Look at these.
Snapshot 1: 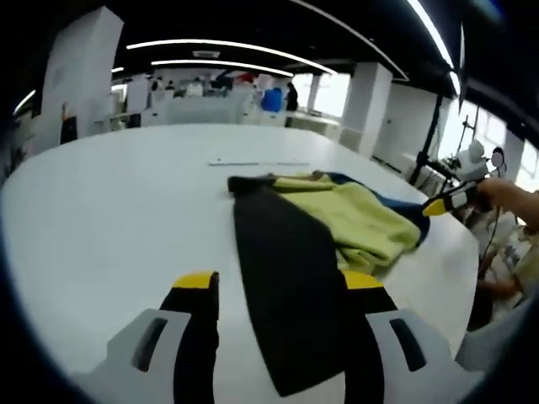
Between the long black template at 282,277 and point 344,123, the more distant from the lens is point 344,123.
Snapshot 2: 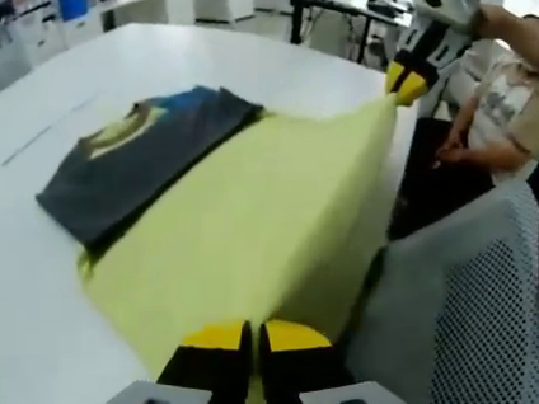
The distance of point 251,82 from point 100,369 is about 0.5 m.
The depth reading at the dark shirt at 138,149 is 0.3 m.
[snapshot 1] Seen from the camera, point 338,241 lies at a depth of 0.2 m.
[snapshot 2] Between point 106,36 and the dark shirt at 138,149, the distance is 0.9 m.
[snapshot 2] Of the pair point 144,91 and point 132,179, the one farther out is point 144,91.
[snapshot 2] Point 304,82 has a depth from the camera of 0.5 m.
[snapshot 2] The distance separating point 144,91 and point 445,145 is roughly 1.0 m.
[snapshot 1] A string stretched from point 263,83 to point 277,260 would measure 6.9 m.
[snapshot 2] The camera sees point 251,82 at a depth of 0.5 m.
